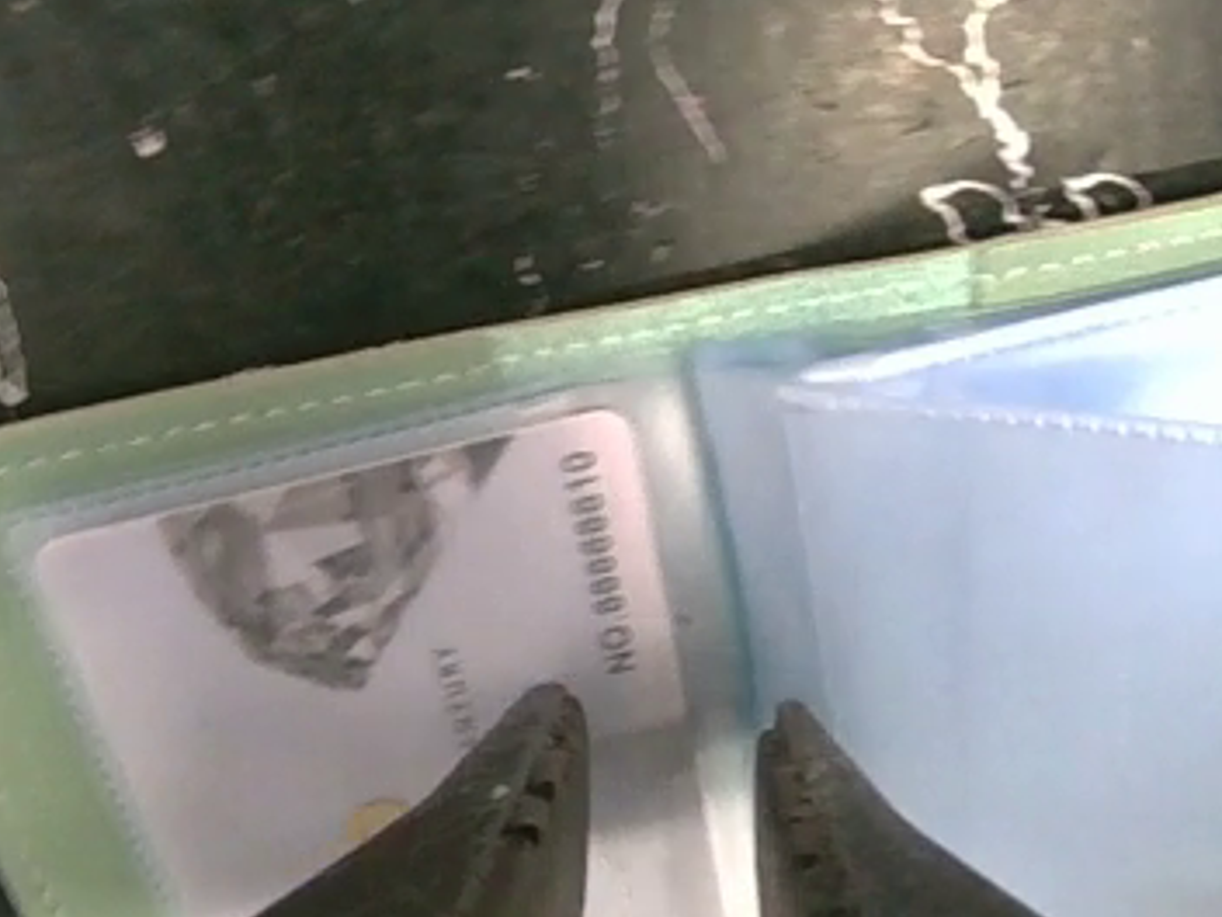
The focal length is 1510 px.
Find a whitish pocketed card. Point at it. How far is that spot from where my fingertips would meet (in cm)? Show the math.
Where the fingertips would meet: pixel (663, 729), depth ≈ 14.9 cm
Whitish pocketed card: pixel (310, 623), depth ≈ 14.0 cm
Ahead = object depth − fingertip depth = 14.0 − 14.9 = -0.9 cm
Right of the fingertips ≈ -3.3 cm
Down from the fingertips ≈ -1.1 cm
Straight-line distance = √(ahead² + right² + down²) = √((-0.9)² + (-3.3)² + (-1.1)²) = 3.6 cm
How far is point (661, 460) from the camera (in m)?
0.14
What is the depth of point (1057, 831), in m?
0.16
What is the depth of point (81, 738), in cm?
14.2
